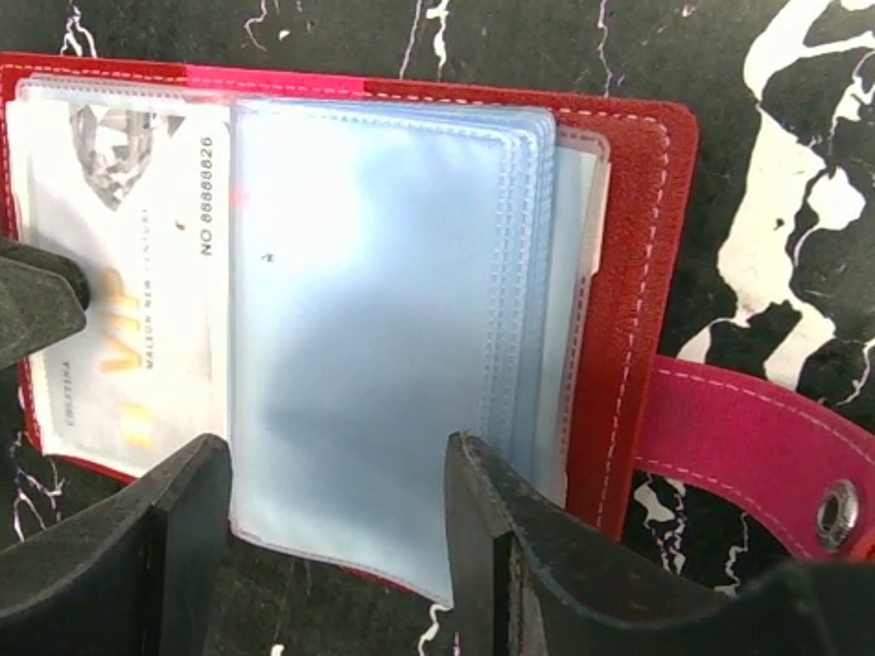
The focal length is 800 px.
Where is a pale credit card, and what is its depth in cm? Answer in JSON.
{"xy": [120, 159], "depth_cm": 17.0}
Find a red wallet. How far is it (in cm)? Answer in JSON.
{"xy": [684, 421], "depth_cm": 13.3}
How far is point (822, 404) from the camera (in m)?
0.126
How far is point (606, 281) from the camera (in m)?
0.131
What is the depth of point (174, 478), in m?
0.118
